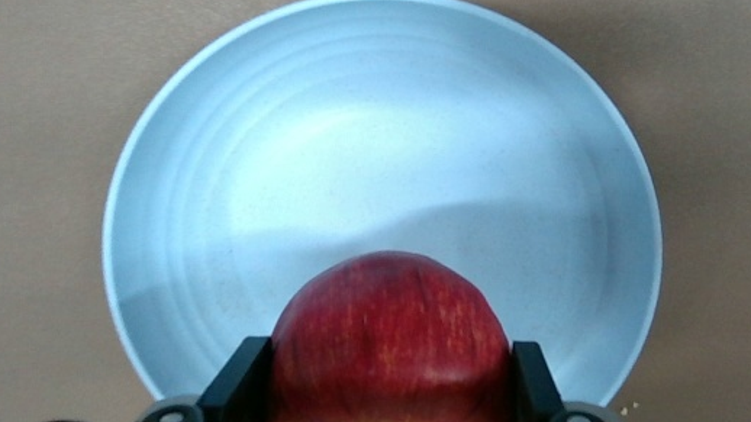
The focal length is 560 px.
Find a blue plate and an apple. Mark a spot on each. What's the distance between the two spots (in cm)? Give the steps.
Blue plate: at (353, 123), depth ≈ 20.8 cm
Apple: at (390, 421), depth ≈ 13.0 cm
Gap across the image ≈ 7.8 cm
Depth gap = 20.8 - 13.0 = 7.8 cm
Total distance = sqrt(gap across the image^2 + depth gap^2) = sqrt(7.8^2 + 7.8^2) = 11.0 cm
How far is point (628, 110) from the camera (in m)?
0.21
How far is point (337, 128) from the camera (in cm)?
20.9
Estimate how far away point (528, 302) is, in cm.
22.4
